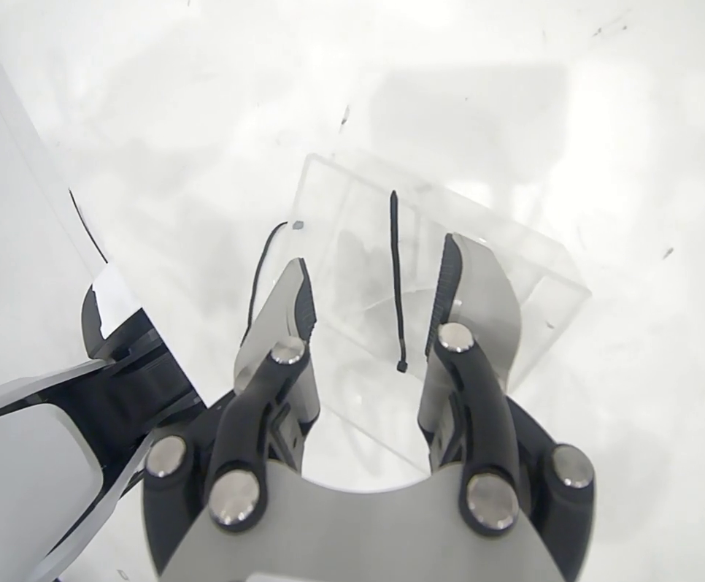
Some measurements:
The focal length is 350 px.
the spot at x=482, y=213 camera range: 134 millimetres
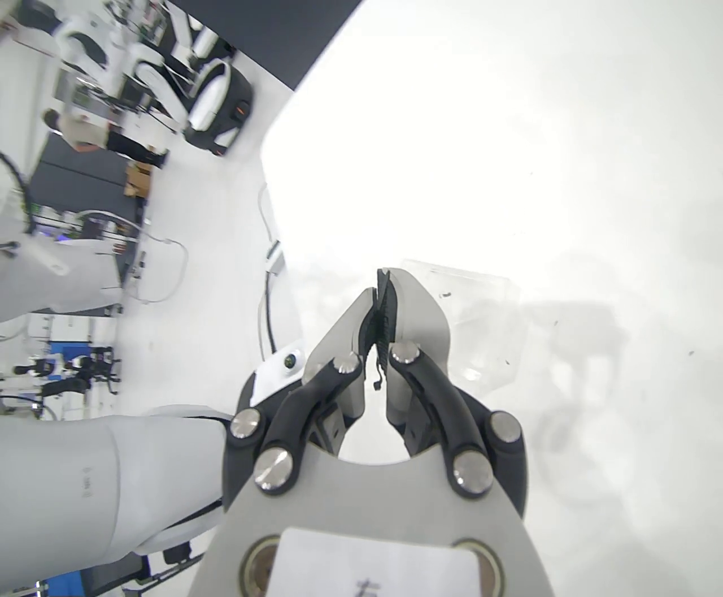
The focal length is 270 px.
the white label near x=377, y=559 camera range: 44 millimetres
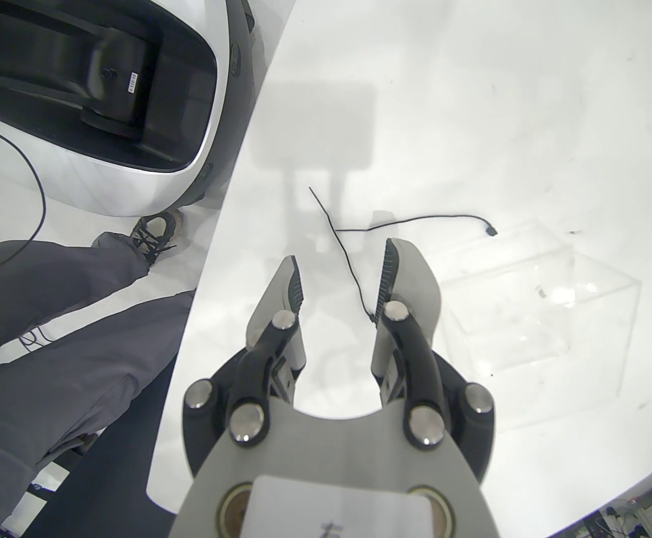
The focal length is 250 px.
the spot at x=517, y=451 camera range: 231 millimetres
